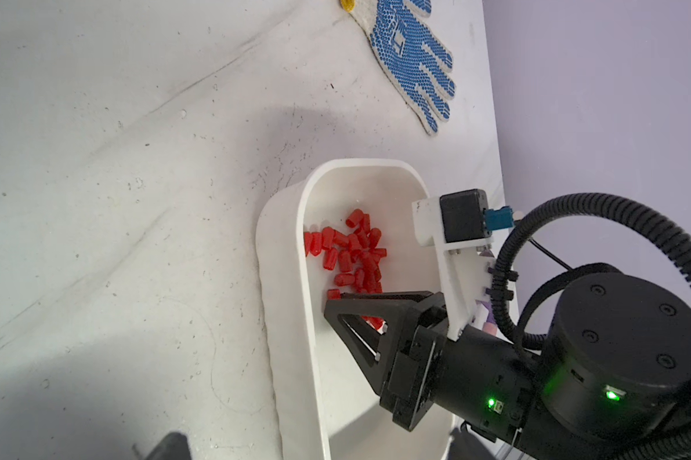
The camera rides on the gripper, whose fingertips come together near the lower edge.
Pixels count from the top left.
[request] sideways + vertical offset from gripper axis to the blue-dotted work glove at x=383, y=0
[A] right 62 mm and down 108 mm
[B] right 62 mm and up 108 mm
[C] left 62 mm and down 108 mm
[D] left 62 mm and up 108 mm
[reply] [B] right 62 mm and up 108 mm
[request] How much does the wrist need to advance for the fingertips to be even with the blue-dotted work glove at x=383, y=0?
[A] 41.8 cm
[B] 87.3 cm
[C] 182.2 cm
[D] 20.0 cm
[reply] [A] 41.8 cm
